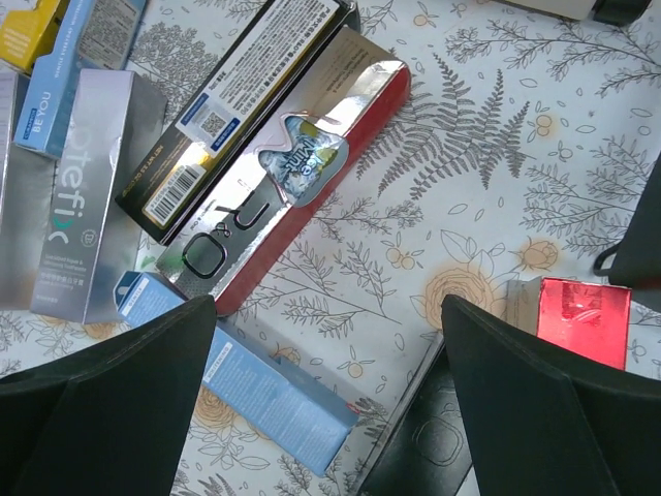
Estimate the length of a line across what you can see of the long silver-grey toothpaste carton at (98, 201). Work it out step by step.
True size ~ 16.5 cm
Endpoints: (74, 320), (125, 71)
Size in the image = sqrt((125 - 74)**2 + (320 - 71)**2) = 254 px
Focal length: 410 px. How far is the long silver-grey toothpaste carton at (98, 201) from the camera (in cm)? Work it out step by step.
Depth = focal length * true size / size in the image = 410 * 16.5 / 254 = 26.6 cm
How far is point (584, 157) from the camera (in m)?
0.244
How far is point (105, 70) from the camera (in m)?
0.269
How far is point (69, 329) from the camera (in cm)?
29.8
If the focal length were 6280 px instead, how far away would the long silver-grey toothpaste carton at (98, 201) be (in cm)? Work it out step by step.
Depth = focal length * true size / size in the image = 6280 * 16.5 / 254 = 408.0 cm
